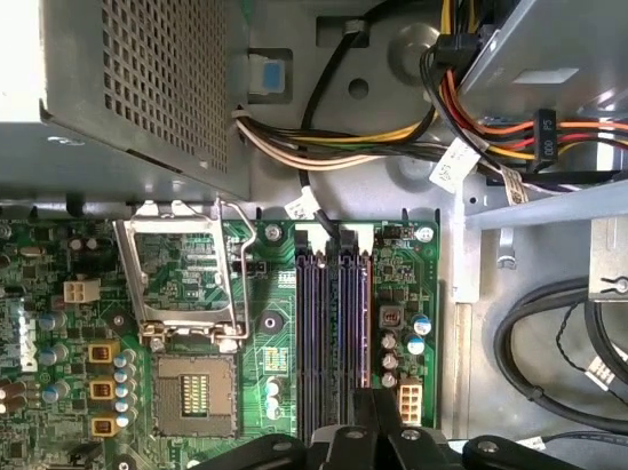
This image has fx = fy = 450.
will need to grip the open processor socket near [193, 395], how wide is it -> Somewhere near 3.8 cm.
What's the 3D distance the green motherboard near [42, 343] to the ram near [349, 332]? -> Looks like 15.2 cm.
